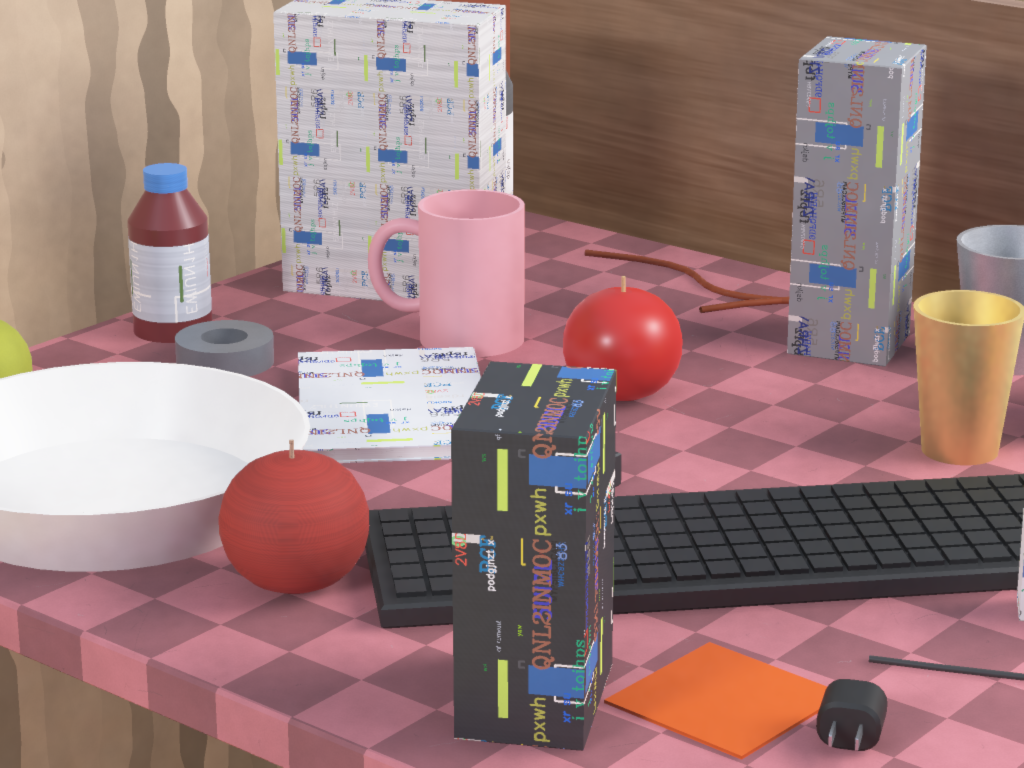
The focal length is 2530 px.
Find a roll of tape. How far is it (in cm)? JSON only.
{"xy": [226, 346], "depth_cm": 170.3}
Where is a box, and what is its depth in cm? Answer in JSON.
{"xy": [380, 129], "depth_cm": 180.2}
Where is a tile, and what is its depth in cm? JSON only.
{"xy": [722, 699], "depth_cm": 126.8}
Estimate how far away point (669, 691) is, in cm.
127.6
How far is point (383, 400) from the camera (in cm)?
163.4
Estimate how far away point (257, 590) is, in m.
1.39
